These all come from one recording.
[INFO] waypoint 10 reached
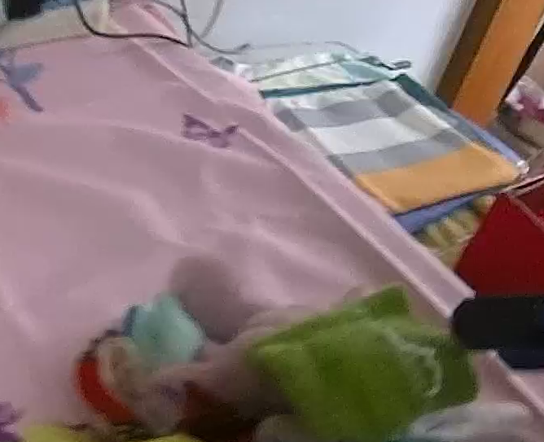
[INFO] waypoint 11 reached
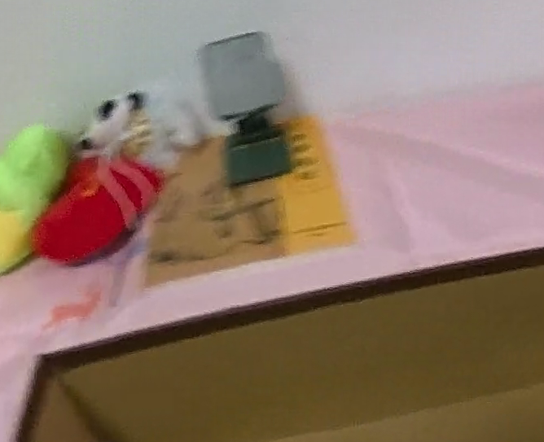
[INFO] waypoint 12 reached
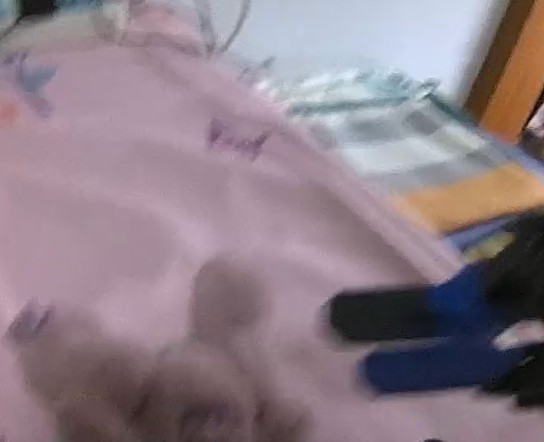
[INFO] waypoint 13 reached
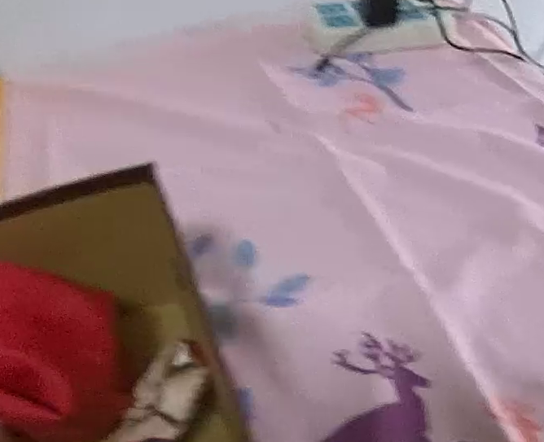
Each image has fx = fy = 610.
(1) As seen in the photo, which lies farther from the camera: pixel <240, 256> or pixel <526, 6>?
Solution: pixel <526, 6>
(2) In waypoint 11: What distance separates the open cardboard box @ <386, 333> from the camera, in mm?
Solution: 307 millimeters
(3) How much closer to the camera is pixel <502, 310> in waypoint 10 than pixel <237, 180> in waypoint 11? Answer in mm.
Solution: 422 millimeters
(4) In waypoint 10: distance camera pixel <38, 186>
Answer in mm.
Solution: 403 millimeters
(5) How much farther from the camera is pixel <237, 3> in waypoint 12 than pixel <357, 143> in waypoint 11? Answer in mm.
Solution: 182 millimeters
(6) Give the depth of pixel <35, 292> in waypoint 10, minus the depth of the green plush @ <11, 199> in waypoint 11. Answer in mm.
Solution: -208 millimeters
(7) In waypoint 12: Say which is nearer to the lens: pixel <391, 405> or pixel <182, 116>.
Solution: pixel <391, 405>
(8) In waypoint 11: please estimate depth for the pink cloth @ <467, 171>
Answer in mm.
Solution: 548 millimeters
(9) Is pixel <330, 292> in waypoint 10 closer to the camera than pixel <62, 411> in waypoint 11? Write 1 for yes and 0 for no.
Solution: 0
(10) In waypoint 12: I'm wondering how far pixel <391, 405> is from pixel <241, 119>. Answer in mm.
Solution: 276 millimeters
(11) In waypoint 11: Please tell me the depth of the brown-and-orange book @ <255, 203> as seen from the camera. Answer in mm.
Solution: 558 millimeters
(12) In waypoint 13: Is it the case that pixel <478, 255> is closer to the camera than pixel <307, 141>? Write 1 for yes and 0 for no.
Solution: 1
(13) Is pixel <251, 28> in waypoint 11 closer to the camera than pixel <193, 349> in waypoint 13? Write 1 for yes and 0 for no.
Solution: 0
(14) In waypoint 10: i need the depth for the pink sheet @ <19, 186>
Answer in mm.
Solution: 400 millimeters
